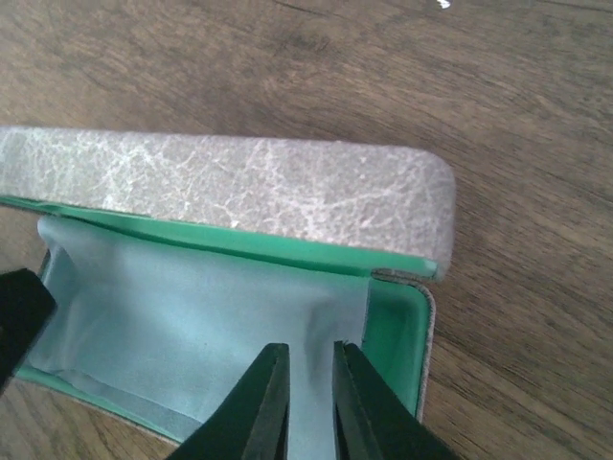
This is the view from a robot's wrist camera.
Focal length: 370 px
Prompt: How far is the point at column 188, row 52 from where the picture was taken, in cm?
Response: 20.0

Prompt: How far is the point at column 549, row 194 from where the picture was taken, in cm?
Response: 12.5

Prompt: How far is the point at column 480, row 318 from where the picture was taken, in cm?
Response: 12.0

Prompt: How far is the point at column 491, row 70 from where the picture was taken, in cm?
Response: 14.5

